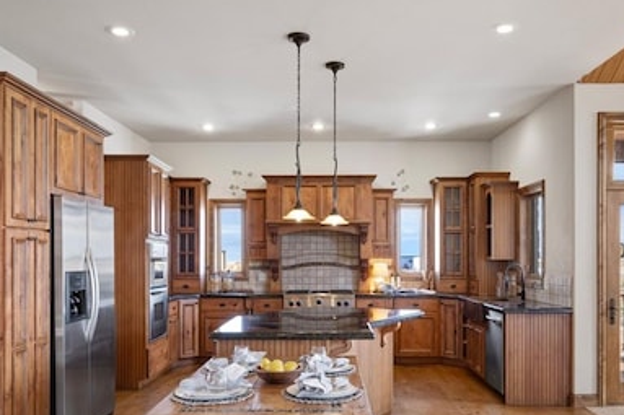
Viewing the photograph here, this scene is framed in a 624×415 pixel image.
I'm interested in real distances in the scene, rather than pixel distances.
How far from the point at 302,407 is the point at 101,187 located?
10.6 ft

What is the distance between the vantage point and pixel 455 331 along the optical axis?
6741 mm

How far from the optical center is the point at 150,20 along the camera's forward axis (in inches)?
152

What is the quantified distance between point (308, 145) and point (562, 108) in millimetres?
3462

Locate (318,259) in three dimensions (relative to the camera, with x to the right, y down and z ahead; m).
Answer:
(0.10, 0.74, 7.56)

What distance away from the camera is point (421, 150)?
7727mm

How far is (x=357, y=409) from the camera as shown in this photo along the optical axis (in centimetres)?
215

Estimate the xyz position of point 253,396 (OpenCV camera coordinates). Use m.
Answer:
(-0.26, 0.84, 2.33)

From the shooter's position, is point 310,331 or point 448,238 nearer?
point 310,331

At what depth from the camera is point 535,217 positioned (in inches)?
238

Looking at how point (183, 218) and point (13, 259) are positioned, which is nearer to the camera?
point (13, 259)

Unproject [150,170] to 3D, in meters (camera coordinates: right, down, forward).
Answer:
(-1.75, -0.39, 6.03)

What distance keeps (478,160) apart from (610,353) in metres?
3.53

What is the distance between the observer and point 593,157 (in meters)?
4.97

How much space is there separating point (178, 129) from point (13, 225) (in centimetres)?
387

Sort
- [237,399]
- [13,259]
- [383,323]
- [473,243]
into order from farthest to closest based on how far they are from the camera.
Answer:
[473,243] > [383,323] > [13,259] > [237,399]

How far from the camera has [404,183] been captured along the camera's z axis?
25.2 feet

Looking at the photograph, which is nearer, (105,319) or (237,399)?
(237,399)

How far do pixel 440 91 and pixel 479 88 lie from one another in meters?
0.37

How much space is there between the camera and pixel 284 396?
2.31 metres

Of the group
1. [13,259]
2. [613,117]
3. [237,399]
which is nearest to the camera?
[237,399]

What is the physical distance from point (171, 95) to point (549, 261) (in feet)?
13.7

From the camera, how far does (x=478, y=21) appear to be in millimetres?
3824
